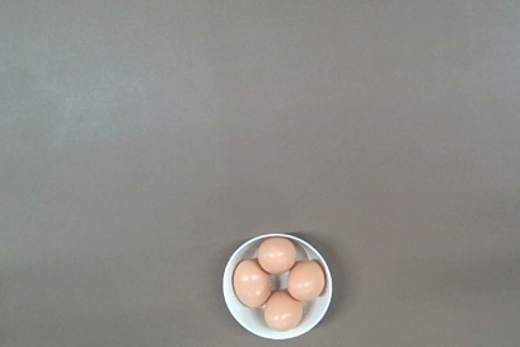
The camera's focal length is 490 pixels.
Input: Is the brown egg seen at (253,282) under 3 inches across?
1: Yes
2: No
Output: 1
Input: What is the camera-frame offset (left/right, up/down, forward/back) of the brown egg seen at (253,282) relative to the bowl seen at (249,318)?
1: right by 0.2 inches, up by 1.7 inches, back by 0.5 inches
2: right by 0.2 inches, down by 1.7 inches, back by 0.5 inches
Output: 1
